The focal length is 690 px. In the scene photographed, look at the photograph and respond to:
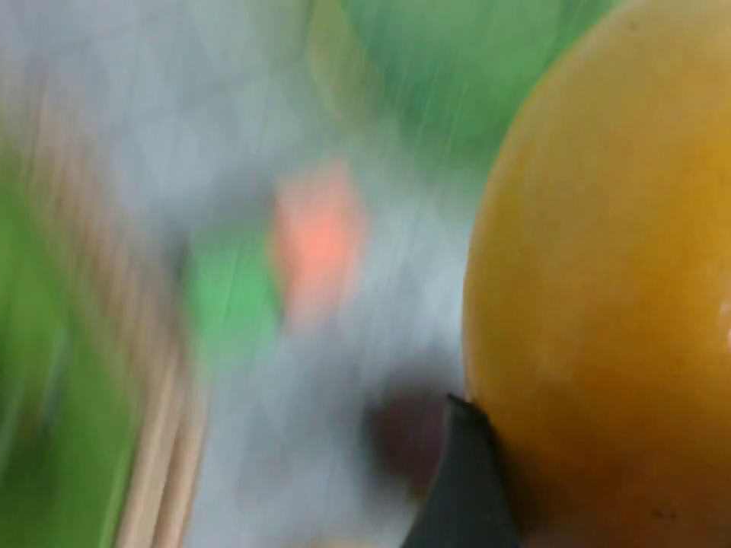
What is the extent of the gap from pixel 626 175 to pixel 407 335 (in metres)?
0.30

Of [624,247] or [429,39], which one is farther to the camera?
[429,39]

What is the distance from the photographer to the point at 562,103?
0.293ft

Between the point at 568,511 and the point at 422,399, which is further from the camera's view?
the point at 422,399

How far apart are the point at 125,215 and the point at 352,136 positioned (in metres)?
0.13

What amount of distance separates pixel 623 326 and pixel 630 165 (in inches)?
0.76

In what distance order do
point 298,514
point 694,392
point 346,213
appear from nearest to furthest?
1. point 694,392
2. point 298,514
3. point 346,213

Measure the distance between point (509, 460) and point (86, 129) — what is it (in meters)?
0.31

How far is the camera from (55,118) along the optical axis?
34.0cm

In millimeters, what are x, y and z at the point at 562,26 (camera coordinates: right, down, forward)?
(132, -166, 459)

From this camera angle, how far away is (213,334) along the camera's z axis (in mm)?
338

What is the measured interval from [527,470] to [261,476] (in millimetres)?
252

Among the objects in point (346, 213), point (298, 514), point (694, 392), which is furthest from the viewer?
point (346, 213)

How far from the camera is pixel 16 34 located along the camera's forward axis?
34.2 centimetres

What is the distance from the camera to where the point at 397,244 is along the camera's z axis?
38.7cm

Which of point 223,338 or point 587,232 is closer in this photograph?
point 587,232

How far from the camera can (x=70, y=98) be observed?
34.5 centimetres

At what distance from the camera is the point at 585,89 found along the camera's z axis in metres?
0.09

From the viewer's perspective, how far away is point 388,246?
38.5cm

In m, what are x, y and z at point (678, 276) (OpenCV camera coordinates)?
(0.036, 0.000, 0.078)

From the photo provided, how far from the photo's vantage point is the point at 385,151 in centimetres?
39.9

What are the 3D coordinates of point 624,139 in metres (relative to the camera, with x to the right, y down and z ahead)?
(0.031, -0.016, 0.081)

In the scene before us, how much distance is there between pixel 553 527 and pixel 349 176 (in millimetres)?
306
